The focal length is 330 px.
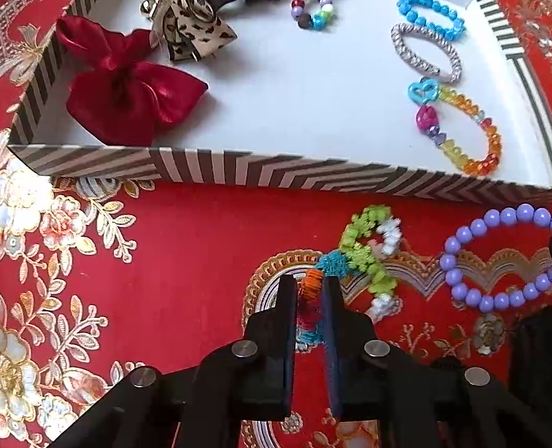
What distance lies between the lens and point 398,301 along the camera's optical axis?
15.6cm

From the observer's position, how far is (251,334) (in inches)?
3.57

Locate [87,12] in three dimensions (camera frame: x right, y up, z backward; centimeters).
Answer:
(-12.8, 13.4, -15.5)

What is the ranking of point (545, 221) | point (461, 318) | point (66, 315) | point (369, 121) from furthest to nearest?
1. point (369, 121)
2. point (461, 318)
3. point (66, 315)
4. point (545, 221)

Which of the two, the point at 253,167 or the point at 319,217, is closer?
the point at 253,167

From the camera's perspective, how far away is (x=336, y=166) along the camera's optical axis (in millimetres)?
130

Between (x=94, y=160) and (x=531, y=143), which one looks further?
(x=531, y=143)

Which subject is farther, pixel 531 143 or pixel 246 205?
pixel 531 143

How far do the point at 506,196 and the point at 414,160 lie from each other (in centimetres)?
6.1

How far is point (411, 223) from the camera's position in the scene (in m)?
0.168

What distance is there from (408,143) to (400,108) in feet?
0.084

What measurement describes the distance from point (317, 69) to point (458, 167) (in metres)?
0.107

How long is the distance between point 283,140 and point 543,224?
137 mm

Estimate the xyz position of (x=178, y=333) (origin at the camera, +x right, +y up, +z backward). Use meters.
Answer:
(-0.045, -0.050, -0.140)

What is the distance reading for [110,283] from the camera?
141 millimetres

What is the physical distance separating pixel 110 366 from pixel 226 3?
0.736 feet

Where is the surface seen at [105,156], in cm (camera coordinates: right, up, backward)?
(-7.2, 2.7, -12.2)

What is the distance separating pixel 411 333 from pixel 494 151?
0.442 feet

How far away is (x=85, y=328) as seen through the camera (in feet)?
0.439

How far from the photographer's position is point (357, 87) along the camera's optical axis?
185 millimetres

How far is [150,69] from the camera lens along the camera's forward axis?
0.149 metres

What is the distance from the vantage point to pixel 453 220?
0.171 meters

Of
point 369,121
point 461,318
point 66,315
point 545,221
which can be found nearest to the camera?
point 545,221
